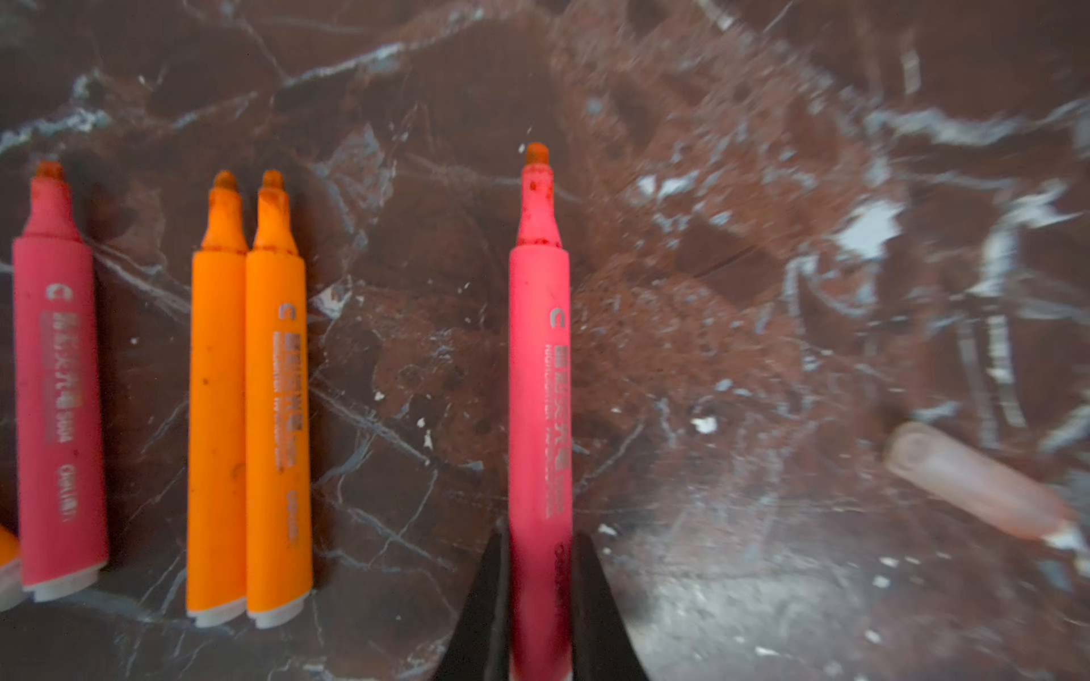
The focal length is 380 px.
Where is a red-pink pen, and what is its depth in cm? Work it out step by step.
Location: (539, 478)
Edges: (510, 412), (570, 412)
Size in the image = 570 − 510 = 60 px
Physical size ≈ 1.4 cm
Depth = focal length × physical size ÷ size in the image = 380 × 1.4 ÷ 60 = 8.9 cm
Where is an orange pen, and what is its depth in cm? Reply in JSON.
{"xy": [277, 441], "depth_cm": 10.8}
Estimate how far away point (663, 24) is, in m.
0.128
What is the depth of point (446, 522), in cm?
11.7
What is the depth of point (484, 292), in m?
0.122
